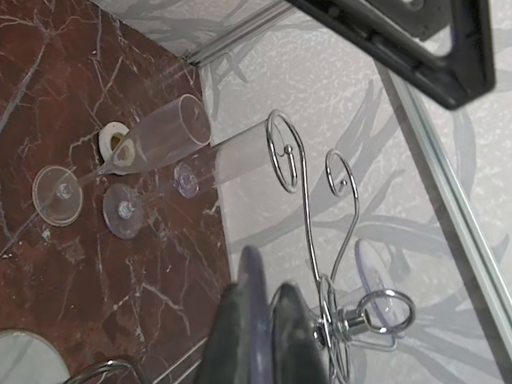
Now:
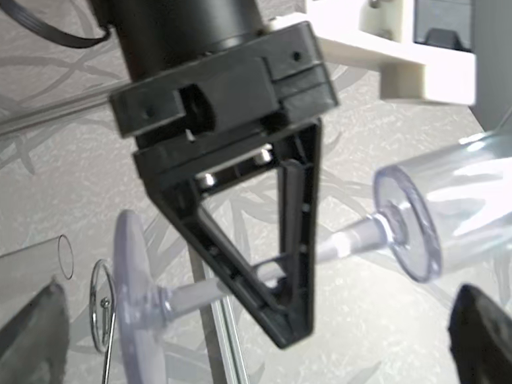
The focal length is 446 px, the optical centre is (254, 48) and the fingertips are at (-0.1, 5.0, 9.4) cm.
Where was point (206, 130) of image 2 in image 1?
out of view
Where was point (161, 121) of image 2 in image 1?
out of view
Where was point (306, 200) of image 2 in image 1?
out of view
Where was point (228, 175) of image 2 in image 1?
out of view
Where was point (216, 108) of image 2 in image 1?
out of view
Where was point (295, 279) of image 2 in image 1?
[461, 28]
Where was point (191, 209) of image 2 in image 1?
out of view
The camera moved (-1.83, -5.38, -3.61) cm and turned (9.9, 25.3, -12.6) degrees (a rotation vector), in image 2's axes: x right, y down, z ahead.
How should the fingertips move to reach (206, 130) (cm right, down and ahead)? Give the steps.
Match in image 1: out of view, so can't triangulate
Depth ≈ 14.1 cm
Right of the camera ≈ -1.5 cm
Down from the camera ≈ 2.4 cm
From the fingertips = (right, down, depth) - fingertips = (-1.5, 2.4, 14.1) - (-0.1, 5.0, 9.4) = (-1.4, -2.6, 4.7) cm
Would closing now pinch that exact spot? no
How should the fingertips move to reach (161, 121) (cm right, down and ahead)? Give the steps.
Match in image 1: out of view, so can't triangulate
Depth ≈ 12.7 cm
Right of the camera ≈ -2.6 cm
Down from the camera ≈ 1.9 cm
From the fingertips = (right, down, depth) - fingertips = (-2.6, 1.9, 12.7) - (-0.1, 5.0, 9.4) = (-2.5, -3.1, 3.3) cm
Would closing now pinch that exact spot? no
